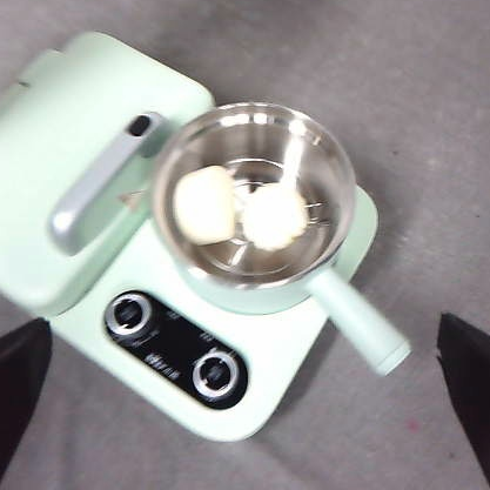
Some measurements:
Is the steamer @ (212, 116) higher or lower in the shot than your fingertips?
Higher.

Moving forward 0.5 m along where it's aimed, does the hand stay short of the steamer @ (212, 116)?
No.

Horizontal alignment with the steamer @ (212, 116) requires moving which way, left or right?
Left.

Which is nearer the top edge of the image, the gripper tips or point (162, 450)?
The gripper tips.

